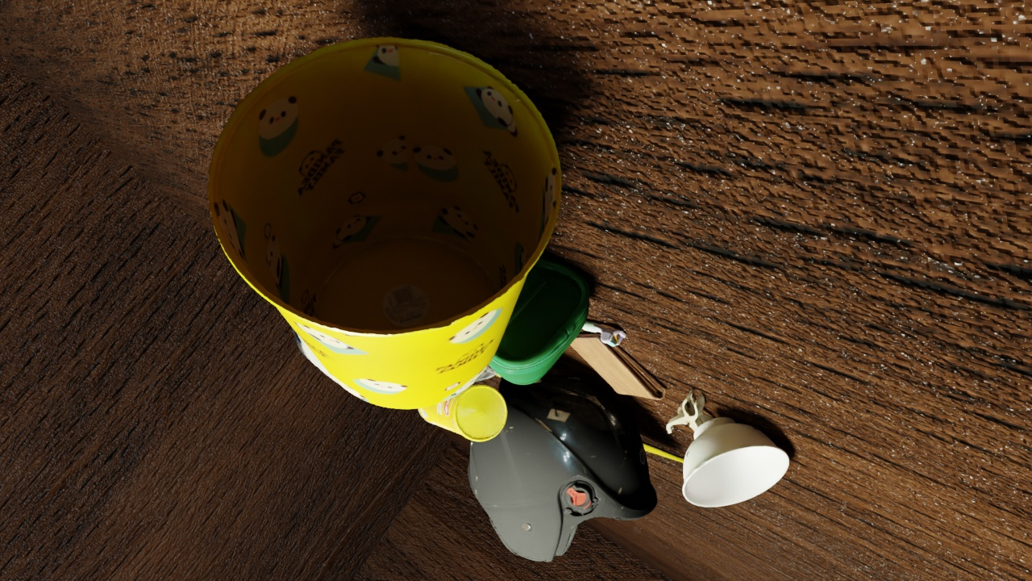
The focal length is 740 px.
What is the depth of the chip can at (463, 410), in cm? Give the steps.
Edge pixels: (418, 411), (508, 411)
Actual size across the line of sight ~ 12.5 cm
Apparent size = 508 - 418 = 90 px
Depth = focal length * actual size / apparent size = 740 * 12.5 / 90 = 102.8 cm
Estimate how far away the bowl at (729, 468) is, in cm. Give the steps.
Edge pixels: (683, 463), (789, 463)
Actual size across the line of sight ~ 11.8 cm
Apparent size = 789 - 683 = 106 px
Depth = focal length * actual size / apparent size = 740 * 11.8 / 106 = 82.4 cm
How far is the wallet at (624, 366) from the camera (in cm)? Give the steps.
Edge pixels: (582, 333), (657, 399)
Actual size across the line of sight ~ 12.4 cm
Apparent size = sqrt((657 - 582)**2 + (399 - 333)**2) = 100 px
Depth = focal length * actual size / apparent size = 740 * 12.4 / 100 = 91.8 cm
